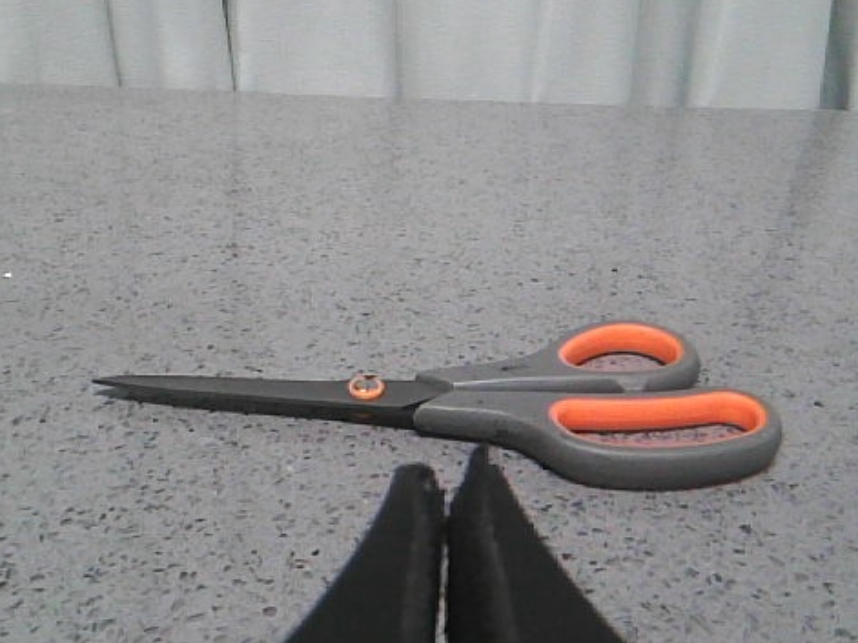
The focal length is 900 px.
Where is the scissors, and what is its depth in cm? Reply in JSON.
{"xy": [469, 401], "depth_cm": 25.8}
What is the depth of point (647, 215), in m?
0.430
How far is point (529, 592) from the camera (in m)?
0.082
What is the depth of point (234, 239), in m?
0.378
